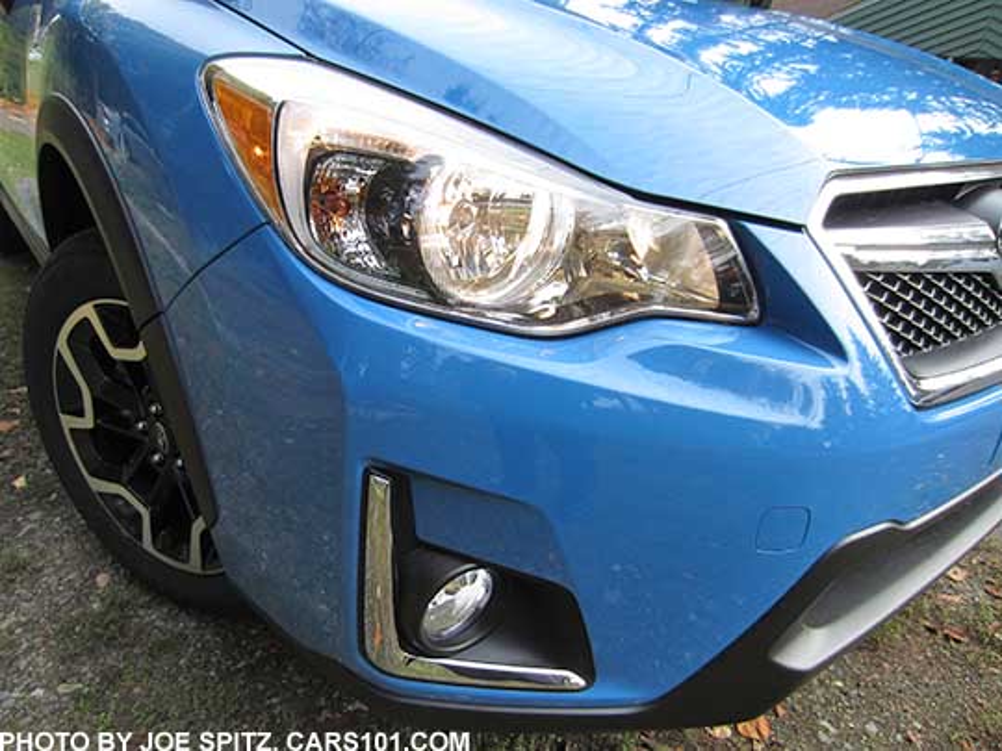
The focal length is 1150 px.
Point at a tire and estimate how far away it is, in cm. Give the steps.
Pixel: (114, 427)
Endpoints: (51, 260), (192, 605)
Span in pixels = sqrt((192 - 51)^2 + (605 - 260)^2) = 373 px
Physical span ≈ 54.0 cm
Distance from the camera = focal length * physical span / span in pixels = 1150 * 54.0 / 373 = 166.5 cm
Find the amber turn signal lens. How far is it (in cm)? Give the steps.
Pixel: (249, 138)
Endpoints: (223, 76), (279, 216)
Span in pixels = sqrt((279 - 223)^2 + (216 - 76)^2) = 151 px
Physical span ≈ 15.2 cm
Distance from the camera = focal length * physical span / span in pixels = 1150 * 15.2 / 151 = 115.8 cm
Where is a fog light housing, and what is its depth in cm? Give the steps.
Pixel: (457, 609)
Endpoints: (427, 644), (488, 572)
Span in pixels = sqrt((488 - 427)^2 + (644 - 572)^2) = 94 px
Physical span ≈ 10.2 cm
Distance from the camera = focal length * physical span / span in pixels = 1150 * 10.2 / 94 = 124.8 cm
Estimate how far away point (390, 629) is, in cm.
120.3
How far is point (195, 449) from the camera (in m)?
1.32
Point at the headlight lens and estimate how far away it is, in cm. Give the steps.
Pixel: (462, 210)
Endpoints: (214, 114), (756, 318)
Span in pixels = sqrt((756 - 214)^2 + (318 - 114)^2) = 579 px
Physical span ≈ 57.7 cm
Distance from the camera = focal length * physical span / span in pixels = 1150 * 57.7 / 579 = 114.6 cm
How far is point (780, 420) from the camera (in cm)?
110.1
